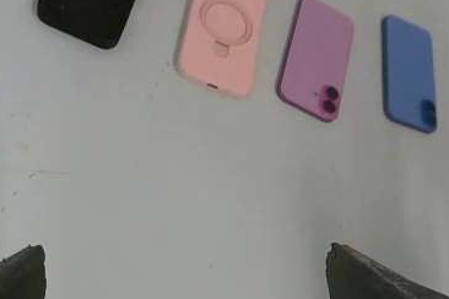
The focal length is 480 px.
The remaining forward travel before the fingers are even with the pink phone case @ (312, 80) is 0.33 m.
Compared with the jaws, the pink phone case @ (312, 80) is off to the right.
